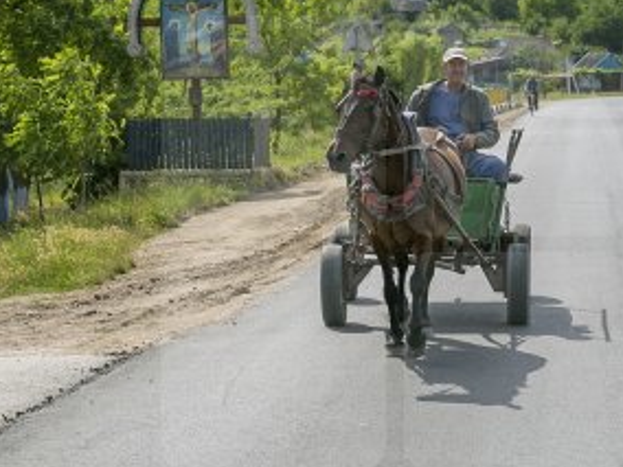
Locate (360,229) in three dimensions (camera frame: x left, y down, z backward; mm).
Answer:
(-409, -36, -12880)

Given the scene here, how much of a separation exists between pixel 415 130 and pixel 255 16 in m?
27.7

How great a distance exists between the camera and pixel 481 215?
1310 centimetres

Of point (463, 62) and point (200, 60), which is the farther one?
point (200, 60)

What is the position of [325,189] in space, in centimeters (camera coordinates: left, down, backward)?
(-33, -99, -3538)

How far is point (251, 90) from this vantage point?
2505 inches

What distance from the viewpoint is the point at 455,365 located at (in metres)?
11.3

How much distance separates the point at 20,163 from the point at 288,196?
5.85m

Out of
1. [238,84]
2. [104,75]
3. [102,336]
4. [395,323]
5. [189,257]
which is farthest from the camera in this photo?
[238,84]

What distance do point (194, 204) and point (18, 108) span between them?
3.92 meters

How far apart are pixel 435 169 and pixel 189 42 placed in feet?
89.4

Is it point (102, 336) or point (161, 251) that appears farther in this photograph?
point (161, 251)

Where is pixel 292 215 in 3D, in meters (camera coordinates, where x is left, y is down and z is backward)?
(0.33, -0.32, -28.25)

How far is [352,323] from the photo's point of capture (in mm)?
13597

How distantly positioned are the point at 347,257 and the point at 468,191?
3.80 ft

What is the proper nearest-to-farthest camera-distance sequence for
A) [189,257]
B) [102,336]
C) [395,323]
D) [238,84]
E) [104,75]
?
[395,323], [102,336], [189,257], [104,75], [238,84]

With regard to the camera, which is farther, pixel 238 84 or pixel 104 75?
pixel 238 84

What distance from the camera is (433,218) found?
37.6 ft

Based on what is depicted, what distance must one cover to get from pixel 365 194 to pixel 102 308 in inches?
248

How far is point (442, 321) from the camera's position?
13.5 meters

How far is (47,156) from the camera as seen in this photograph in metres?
30.8

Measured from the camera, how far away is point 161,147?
3789 cm

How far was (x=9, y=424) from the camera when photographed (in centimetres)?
978
